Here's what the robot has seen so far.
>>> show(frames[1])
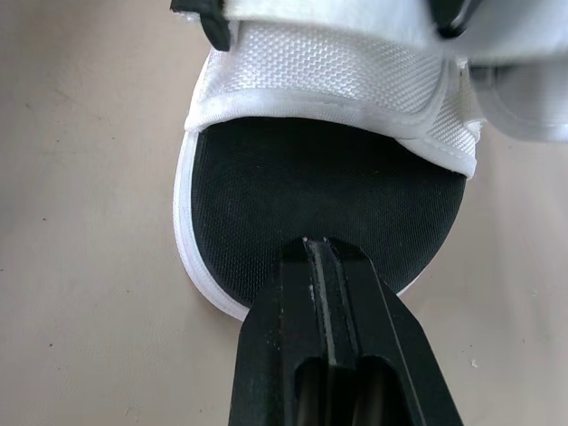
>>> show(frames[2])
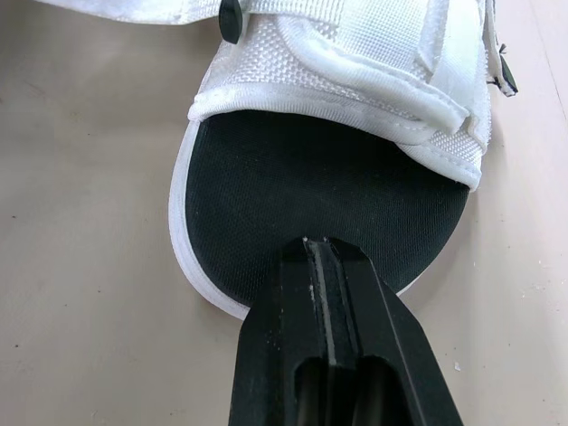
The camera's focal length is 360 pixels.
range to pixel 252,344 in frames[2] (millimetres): 60
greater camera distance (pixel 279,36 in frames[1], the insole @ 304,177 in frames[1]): insole @ 304,177 in frames[1]
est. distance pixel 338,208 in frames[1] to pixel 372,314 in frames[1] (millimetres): 49
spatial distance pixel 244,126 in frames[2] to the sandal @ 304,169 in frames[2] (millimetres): 21
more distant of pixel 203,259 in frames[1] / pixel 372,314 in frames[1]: pixel 203,259 in frames[1]
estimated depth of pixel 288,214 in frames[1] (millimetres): 100
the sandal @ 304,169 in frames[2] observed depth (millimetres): 105
